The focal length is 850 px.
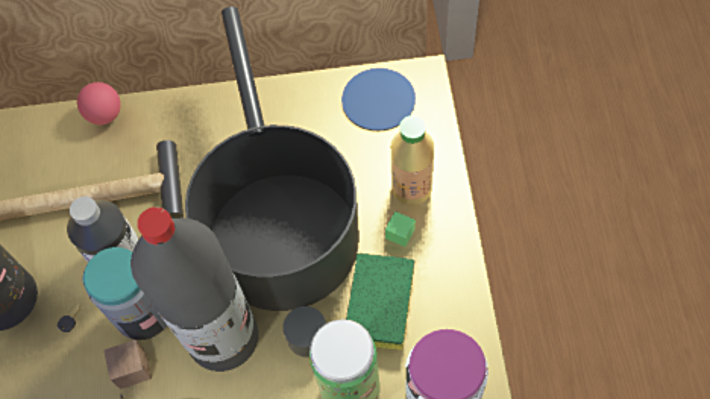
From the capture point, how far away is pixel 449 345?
2.849 feet

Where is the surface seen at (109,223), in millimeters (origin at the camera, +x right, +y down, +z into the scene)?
(-284, 29, 991)

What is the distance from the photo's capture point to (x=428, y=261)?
3.492 ft

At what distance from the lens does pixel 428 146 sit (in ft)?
3.32

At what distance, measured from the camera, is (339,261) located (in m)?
1.00

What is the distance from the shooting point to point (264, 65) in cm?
153.0

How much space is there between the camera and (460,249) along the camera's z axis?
1070mm

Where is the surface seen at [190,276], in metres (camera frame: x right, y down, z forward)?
(-0.155, 0.073, 0.798)

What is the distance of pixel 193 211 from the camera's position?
1015 mm

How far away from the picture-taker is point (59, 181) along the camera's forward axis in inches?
45.27

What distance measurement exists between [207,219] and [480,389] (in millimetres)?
416

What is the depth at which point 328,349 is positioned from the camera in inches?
33.74

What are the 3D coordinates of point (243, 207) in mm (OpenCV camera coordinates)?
(-145, 10, 1111)
